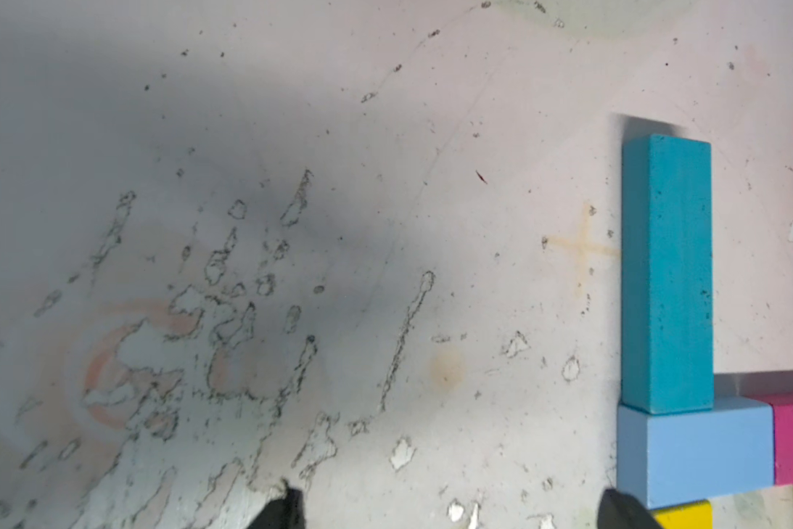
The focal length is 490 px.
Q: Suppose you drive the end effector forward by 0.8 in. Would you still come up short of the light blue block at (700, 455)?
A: Yep.
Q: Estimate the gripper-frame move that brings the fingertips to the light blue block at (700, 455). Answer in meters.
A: You'd move 0.083 m to the right, 0.054 m down and 0.051 m forward.
